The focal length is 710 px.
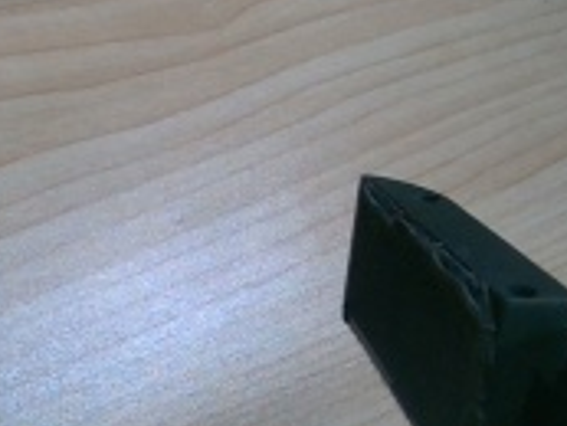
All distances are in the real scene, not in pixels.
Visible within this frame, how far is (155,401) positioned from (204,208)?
0.04 m

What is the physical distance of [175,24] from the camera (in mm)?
183

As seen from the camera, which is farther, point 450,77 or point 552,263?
point 450,77

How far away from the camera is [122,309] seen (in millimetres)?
134

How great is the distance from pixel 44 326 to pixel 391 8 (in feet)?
0.48

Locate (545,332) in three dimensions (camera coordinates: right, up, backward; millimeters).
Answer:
(27, -13, -82)

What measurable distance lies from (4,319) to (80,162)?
4.0 centimetres

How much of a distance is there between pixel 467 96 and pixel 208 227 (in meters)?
0.09

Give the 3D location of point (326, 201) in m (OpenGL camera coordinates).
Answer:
(0.009, 0.002, -0.170)

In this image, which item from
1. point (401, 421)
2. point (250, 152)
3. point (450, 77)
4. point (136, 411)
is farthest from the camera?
point (450, 77)

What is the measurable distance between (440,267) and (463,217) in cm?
1.3

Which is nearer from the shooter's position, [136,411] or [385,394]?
[136,411]

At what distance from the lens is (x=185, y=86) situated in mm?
172

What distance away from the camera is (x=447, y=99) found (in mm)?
208

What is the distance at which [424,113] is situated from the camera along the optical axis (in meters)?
0.20

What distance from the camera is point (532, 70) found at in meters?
0.23

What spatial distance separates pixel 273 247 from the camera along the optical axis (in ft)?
0.52

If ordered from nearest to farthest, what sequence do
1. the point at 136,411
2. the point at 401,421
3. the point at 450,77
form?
the point at 136,411 < the point at 401,421 < the point at 450,77

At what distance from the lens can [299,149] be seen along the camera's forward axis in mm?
176

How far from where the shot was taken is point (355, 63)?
7.91 inches

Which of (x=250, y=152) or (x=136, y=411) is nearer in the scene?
(x=136, y=411)

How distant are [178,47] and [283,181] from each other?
0.04 meters

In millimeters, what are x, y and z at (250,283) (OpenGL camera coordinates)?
(-7, -15, -150)
